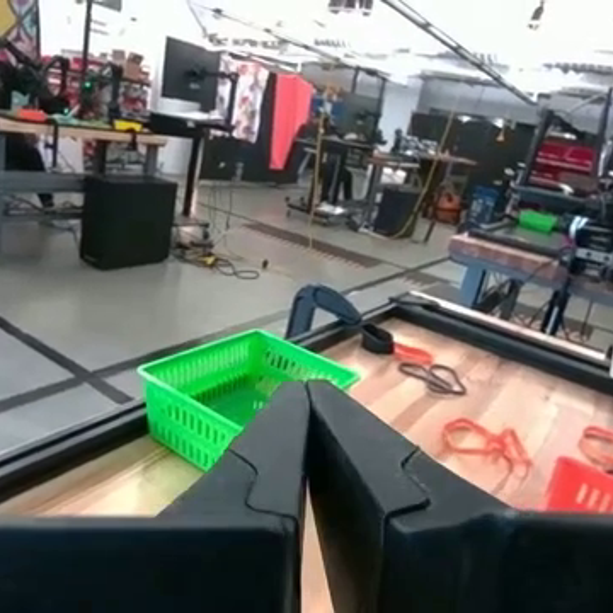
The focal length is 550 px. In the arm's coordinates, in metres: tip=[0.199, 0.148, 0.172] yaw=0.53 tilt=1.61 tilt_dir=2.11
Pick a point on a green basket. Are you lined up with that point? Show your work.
Green basket: at (232, 394)
Where the gripper would land if it went straight down: below the picture
Error right in the picture ≈ -0.011 m
Error up in the picture ≈ 0.346 m
Picture right, in the arm's axes = (cos(yaw), sin(yaw)) = (cos(0.53), sin(0.53)) = (0.863, 0.506)
Picture up, in the arm's axes = (-sin(yaw), cos(yaw)) = (-0.506, 0.863)
Move = error right × picture right + error up × picture up = -0.011 × (0.863, 0.506) + 0.346 × (-0.506, 0.863) = (-0.185, 0.293) m
New position = tip + move = (0.199, 0.148) + (-0.185, 0.293) = (0.014, 0.441) m
Length of the move = √((-0.185)² + 0.293²) = 0.347 m
Lined up (within 0.02 m)? 0.347 ≥ 0.02, so no
